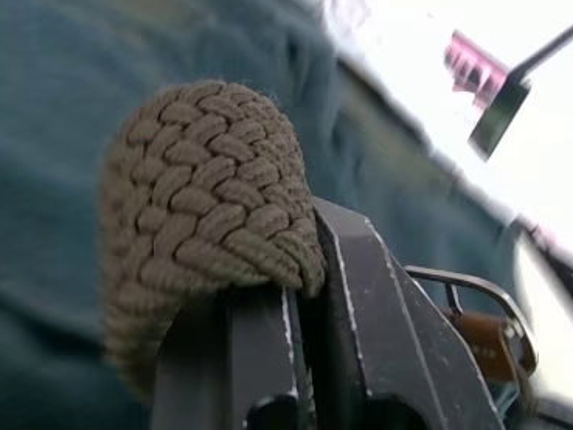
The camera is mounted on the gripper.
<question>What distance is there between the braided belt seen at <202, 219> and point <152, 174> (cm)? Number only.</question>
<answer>1.1</answer>
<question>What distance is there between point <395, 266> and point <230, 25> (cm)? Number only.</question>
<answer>29.9</answer>
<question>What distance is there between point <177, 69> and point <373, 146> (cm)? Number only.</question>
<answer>18.8</answer>
